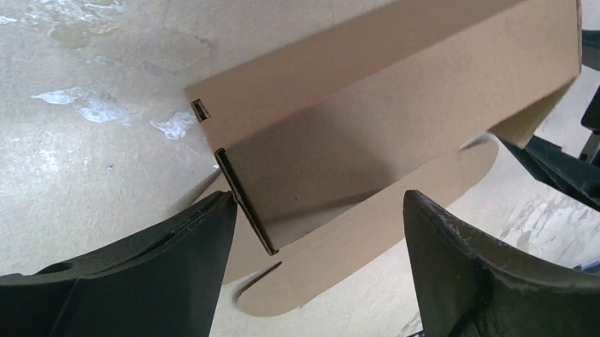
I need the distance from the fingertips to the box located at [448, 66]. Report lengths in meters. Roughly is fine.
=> 0.07m.
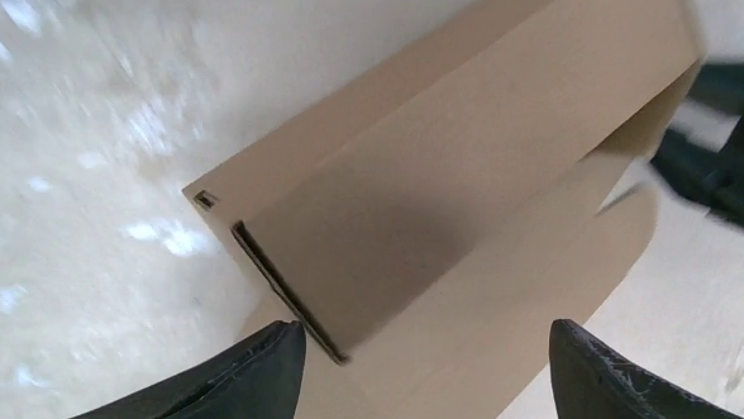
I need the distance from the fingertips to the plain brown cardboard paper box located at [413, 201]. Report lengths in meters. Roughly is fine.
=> 0.04m.
